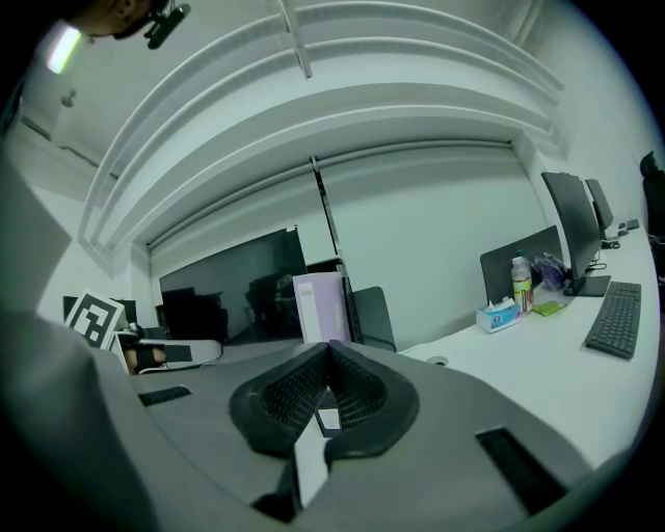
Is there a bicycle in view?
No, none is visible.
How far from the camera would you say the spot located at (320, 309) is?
I'd say 10.2 in.
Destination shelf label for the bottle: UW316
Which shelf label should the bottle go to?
The bottle should go to shelf UW316.
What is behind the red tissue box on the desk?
The tissue box is actually blue, and a bottle stands next to it.
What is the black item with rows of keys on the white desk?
A keyboard.
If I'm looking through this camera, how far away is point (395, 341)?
28.3 in from the camera.
